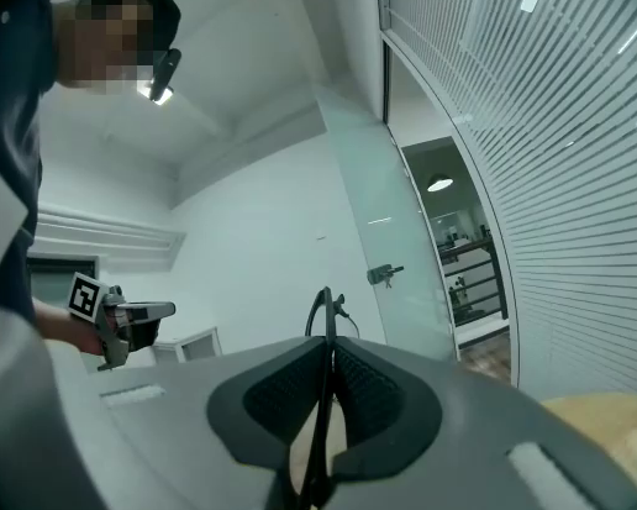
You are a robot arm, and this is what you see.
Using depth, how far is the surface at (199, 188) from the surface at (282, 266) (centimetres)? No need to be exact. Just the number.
169
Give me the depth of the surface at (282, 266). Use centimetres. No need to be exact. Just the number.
183
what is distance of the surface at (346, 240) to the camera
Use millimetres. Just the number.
1661
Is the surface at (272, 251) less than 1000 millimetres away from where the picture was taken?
no
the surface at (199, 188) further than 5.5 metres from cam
no
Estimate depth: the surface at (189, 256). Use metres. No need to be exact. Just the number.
2.24
